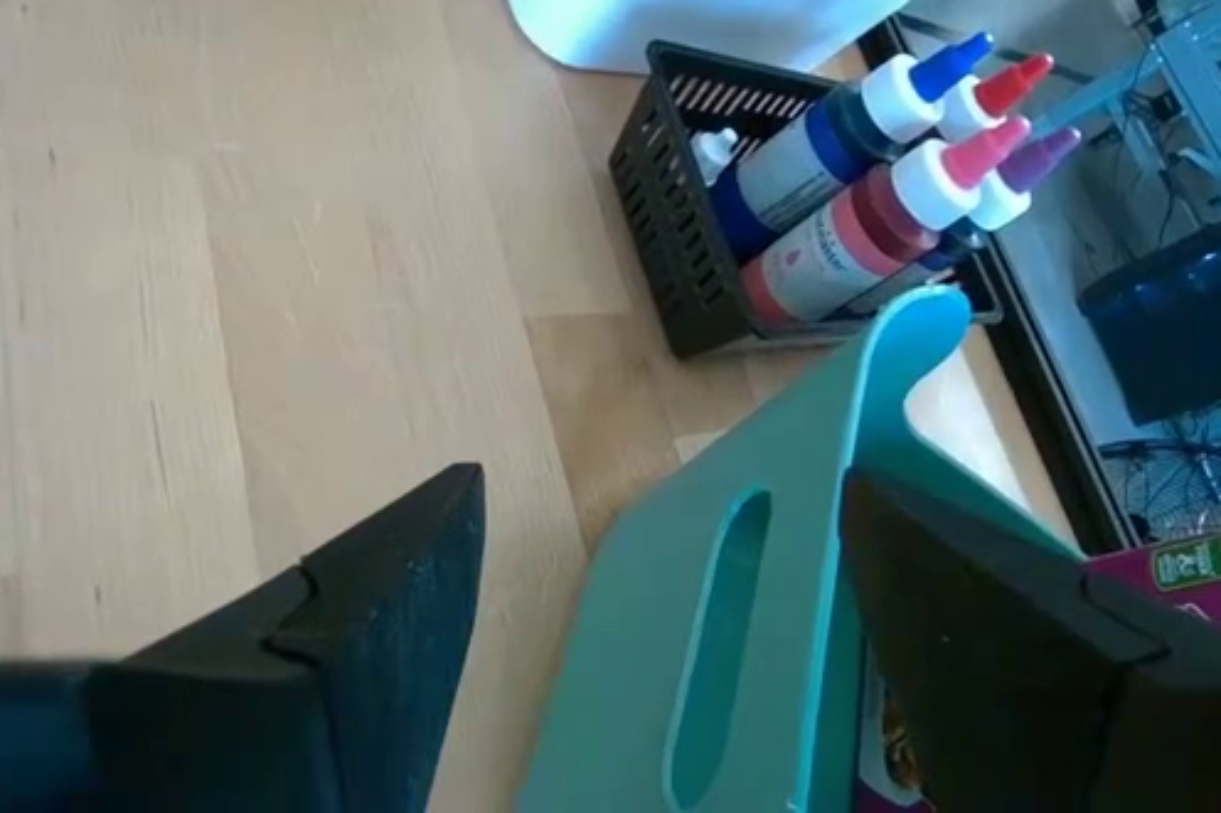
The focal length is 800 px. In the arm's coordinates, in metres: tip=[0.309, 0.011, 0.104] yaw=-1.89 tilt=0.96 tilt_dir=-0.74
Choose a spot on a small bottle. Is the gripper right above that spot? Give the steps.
Small bottle: pixel (877, 112)
Going straight down, the gripper lands at: (390, 633)
Error right in the picture ≈ 0.121 m
Error up in the picture ≈ 0.170 m
Picture right, in the arm's axes = (cos(yaw), sin(yaw)) = (cos(-1.89), sin(-1.89)) = (-0.314, -0.949)
Picture up, in the arm's axes = (-sin(yaw), cos(yaw)) = (0.949, -0.314)
Move = error right × picture right + error up × picture up = 0.121 × (-0.314, -0.949) + 0.170 × (0.949, -0.314) = (0.123, -0.168) m
New position = tip + move = (0.309, 0.011) + (0.123, -0.168) = (0.432, -0.157) m
Distance to move = √(0.123² + (-0.168)²) = 0.208 m
Lined up (within 0.02 m)? 0.208 ≥ 0.02, so no
